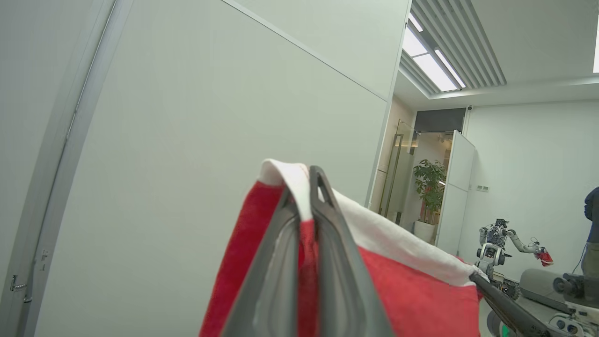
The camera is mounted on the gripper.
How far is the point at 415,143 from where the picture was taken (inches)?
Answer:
163.6
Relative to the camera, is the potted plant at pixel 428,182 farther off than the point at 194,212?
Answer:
yes
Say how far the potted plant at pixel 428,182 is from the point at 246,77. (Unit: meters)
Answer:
4.516
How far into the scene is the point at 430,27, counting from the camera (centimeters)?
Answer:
219.3
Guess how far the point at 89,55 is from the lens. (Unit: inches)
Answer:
18.2
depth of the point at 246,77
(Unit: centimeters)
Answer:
66.2
